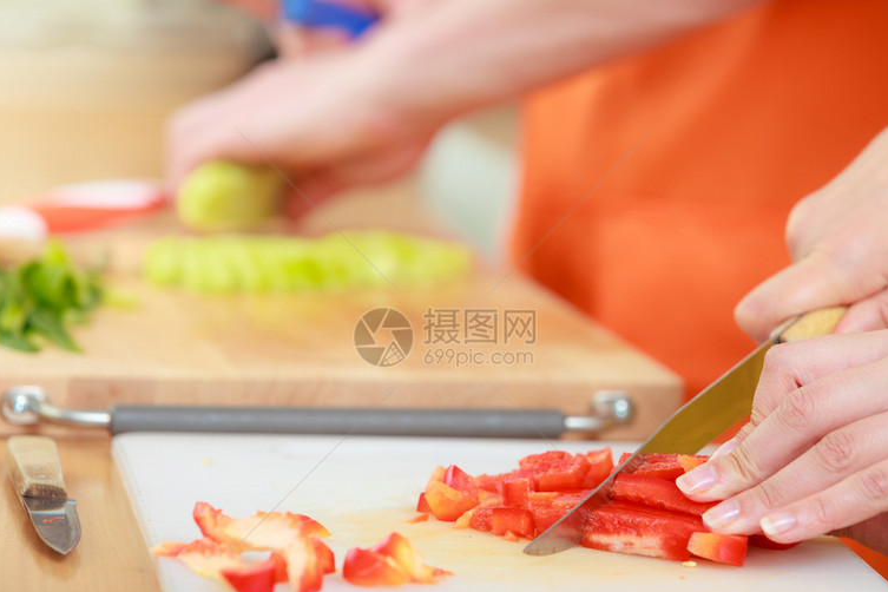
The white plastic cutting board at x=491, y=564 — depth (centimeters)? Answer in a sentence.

From the lens, the white plastic cutting board at x=491, y=564 is about 68.9 centimeters away.

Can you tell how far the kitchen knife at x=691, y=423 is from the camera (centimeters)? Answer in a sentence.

The photo places the kitchen knife at x=691, y=423 at a depth of 74.1 centimeters.

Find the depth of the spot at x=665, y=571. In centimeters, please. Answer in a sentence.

Judging by eye, the spot at x=665, y=571 is 69.0 centimeters from the camera.

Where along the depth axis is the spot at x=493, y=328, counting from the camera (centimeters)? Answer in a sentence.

The range from the camera to the spot at x=493, y=328 is 78.5 centimeters.

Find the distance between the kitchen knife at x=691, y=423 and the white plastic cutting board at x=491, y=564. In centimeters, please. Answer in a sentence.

The direct distance between the kitchen knife at x=691, y=423 and the white plastic cutting board at x=491, y=564 works out to 11.0 centimeters.

